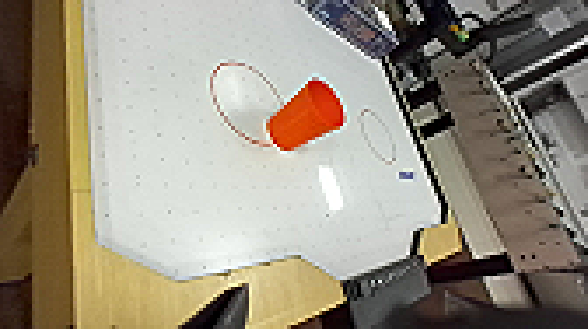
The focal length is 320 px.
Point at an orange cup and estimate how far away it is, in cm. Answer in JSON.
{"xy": [309, 117], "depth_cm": 38.8}
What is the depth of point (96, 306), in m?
0.216
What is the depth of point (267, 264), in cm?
34.3
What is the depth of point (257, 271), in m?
0.322
